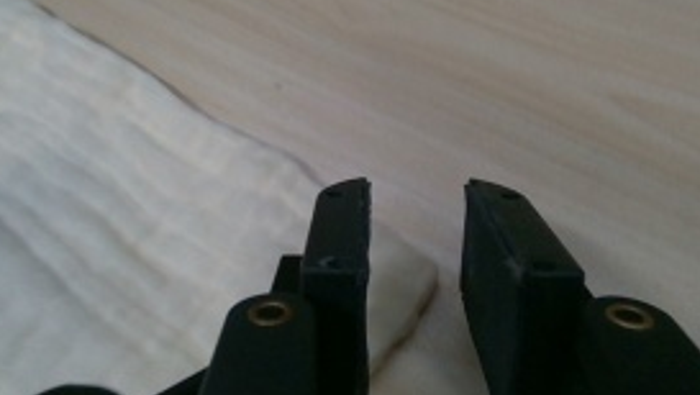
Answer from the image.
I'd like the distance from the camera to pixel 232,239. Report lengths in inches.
~5.4 in.

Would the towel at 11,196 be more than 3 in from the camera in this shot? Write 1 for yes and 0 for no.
1

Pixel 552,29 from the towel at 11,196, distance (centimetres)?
~15.6 cm.

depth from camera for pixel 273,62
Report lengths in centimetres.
~16.2 cm.

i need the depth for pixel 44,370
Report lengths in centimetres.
~12.8 cm.

